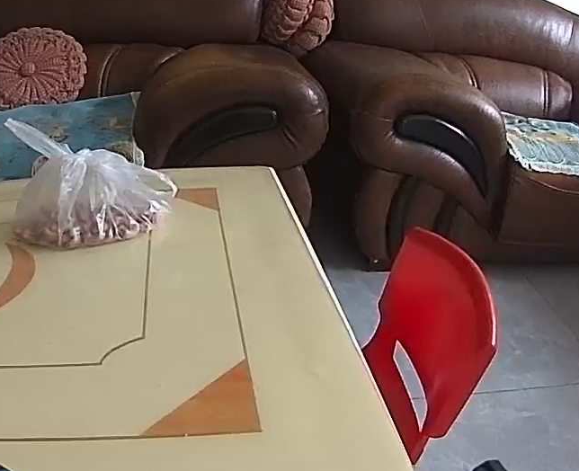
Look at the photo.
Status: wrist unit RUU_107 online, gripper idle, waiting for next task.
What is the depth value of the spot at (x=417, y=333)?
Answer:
0.72 m
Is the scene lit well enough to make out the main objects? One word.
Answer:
Yes
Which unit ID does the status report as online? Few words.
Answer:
RUU_107
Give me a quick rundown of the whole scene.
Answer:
A cream table with orange corner patterns and dark lines fills the left foreground, with a tied clear plastic bag of small reddish-brown items on it. A red plastic chair sits at the table's right side on a grey tiled floor. Behind are brown leather sofas with round pinkish-brown cushions and blue patterned covers.
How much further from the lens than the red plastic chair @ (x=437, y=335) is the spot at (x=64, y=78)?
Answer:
0.96 m
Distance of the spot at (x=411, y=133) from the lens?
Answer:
1.47 m
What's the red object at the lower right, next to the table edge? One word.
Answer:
Chair
